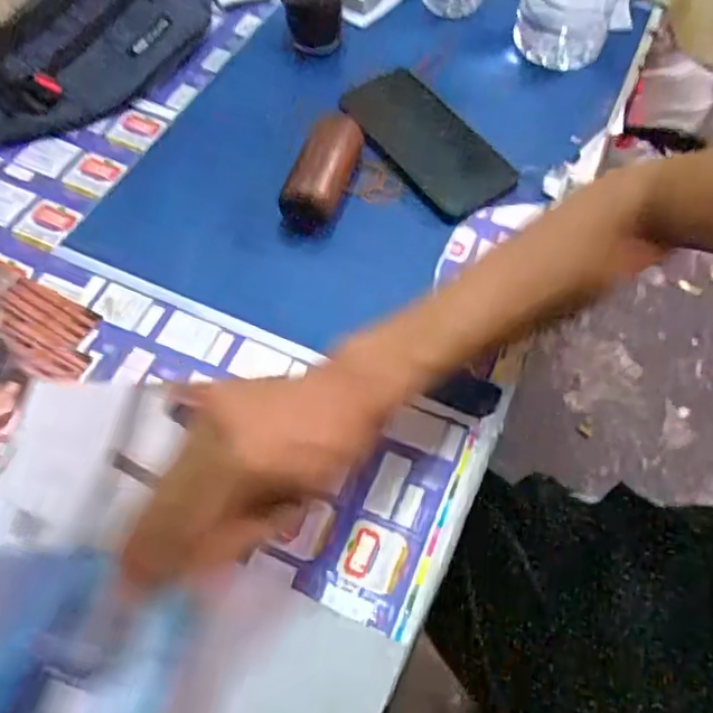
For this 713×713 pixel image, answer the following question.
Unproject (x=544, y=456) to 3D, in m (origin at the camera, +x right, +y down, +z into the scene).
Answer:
(0.367, 0.186, 1.278)

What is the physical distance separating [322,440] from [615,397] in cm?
108.8

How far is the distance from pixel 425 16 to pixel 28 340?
1.569 ft

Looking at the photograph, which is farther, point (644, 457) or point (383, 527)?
point (644, 457)

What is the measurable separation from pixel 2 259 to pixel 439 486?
0.371 metres

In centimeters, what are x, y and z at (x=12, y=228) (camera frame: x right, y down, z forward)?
(-26.9, -10.4, 53.2)

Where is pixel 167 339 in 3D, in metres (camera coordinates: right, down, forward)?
(-0.133, -0.014, 0.480)

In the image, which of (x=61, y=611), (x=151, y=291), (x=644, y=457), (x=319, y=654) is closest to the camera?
(x=61, y=611)

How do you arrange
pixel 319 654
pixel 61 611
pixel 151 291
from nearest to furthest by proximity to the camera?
1. pixel 61 611
2. pixel 319 654
3. pixel 151 291

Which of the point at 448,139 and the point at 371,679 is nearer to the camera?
the point at 371,679

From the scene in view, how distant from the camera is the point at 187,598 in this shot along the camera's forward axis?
0.315 meters

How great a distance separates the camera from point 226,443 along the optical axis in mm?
313

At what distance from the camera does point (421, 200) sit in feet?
1.750

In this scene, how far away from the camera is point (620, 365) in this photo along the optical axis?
1.282 metres

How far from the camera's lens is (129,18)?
1.944ft

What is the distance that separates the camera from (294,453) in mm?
321

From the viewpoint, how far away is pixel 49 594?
0.356m

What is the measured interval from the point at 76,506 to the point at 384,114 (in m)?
0.380

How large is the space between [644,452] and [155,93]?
1.074 meters

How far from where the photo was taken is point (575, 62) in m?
0.594

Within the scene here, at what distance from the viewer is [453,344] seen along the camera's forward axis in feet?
1.219

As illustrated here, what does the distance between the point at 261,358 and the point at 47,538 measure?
0.166m

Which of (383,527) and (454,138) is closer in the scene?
(383,527)
